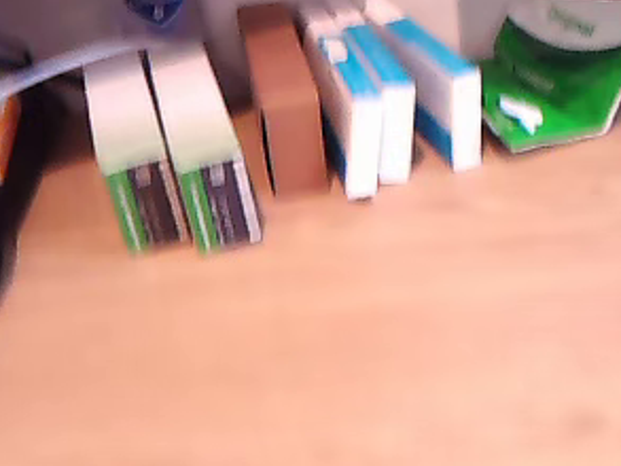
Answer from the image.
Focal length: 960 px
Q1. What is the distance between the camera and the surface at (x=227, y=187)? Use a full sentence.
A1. In this image, the depth of the surface at (x=227, y=187) is roughly 44.5 cm.

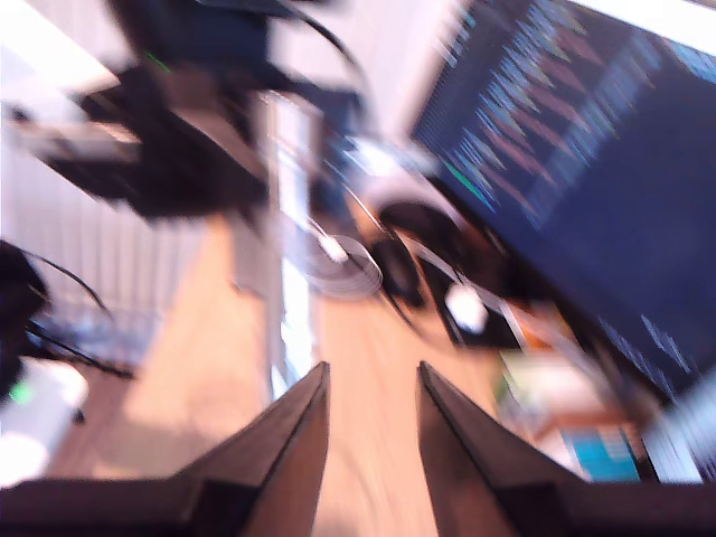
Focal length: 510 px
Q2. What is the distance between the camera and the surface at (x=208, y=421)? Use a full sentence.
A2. In this image, the depth of the surface at (x=208, y=421) is roughly 50.7 cm.

